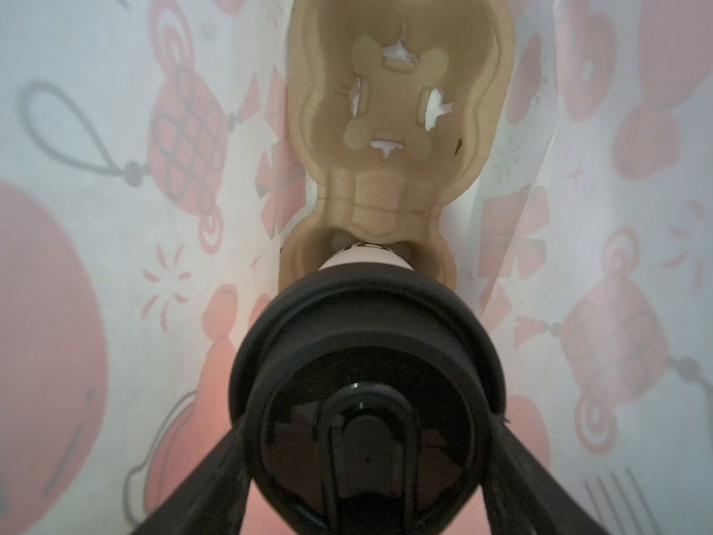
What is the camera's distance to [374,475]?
3.33 inches

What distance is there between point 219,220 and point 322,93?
0.08m

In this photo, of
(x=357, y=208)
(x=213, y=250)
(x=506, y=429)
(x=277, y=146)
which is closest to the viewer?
(x=506, y=429)

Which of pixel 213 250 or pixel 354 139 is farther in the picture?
pixel 354 139

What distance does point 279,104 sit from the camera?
0.14m

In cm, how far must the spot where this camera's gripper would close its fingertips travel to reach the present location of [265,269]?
8.8

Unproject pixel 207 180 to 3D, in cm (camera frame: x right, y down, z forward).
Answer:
(-4.7, -2.6, 9.6)

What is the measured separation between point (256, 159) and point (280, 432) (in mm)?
96

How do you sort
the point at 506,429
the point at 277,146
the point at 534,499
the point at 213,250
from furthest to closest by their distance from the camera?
1. the point at 277,146
2. the point at 213,250
3. the point at 506,429
4. the point at 534,499

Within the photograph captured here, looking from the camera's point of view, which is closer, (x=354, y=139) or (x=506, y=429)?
(x=506, y=429)

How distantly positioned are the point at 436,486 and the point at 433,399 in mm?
27

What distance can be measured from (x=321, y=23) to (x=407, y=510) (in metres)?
0.18

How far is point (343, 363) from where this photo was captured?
0.08 metres

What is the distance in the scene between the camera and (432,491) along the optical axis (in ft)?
0.28

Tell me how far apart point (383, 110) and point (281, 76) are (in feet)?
0.20

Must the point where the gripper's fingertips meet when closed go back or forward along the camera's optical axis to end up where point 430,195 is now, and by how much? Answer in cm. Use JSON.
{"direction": "forward", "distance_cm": 6.6}

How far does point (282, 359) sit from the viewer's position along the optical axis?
7.9 centimetres

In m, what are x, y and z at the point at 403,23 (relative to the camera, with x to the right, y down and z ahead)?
(0.023, -0.110, 0.140)

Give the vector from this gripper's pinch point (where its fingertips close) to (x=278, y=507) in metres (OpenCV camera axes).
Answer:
(-0.025, 0.020, -0.003)

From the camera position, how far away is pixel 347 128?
0.545 feet

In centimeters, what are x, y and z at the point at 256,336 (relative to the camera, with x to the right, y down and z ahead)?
(-2.9, 1.9, 8.9)

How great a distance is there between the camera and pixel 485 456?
0.09 metres

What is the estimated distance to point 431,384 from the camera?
0.08 meters

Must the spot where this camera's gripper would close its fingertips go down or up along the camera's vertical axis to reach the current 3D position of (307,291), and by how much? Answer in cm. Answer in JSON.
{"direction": "up", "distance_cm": 4.1}

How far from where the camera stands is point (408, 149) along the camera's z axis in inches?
6.77

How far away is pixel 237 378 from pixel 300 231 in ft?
0.30

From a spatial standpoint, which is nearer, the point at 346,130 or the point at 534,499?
the point at 534,499
